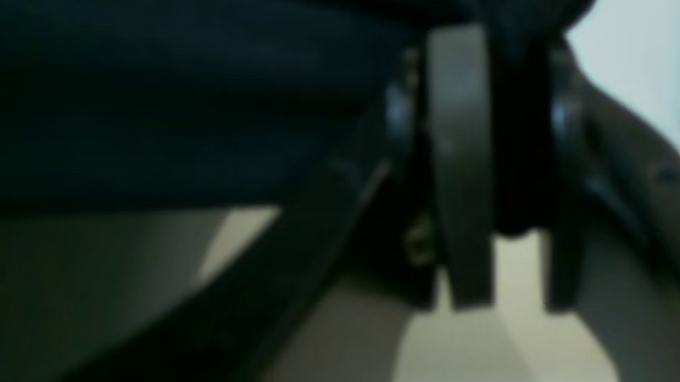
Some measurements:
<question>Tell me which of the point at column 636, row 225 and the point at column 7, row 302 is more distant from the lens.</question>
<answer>The point at column 7, row 302.</answer>
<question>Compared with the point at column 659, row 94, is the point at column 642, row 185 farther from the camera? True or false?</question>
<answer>False.</answer>
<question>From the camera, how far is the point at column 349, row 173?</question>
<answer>87 millimeters.</answer>
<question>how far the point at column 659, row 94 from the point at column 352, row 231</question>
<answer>263 millimeters.</answer>
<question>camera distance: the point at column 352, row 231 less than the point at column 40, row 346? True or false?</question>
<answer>True.</answer>
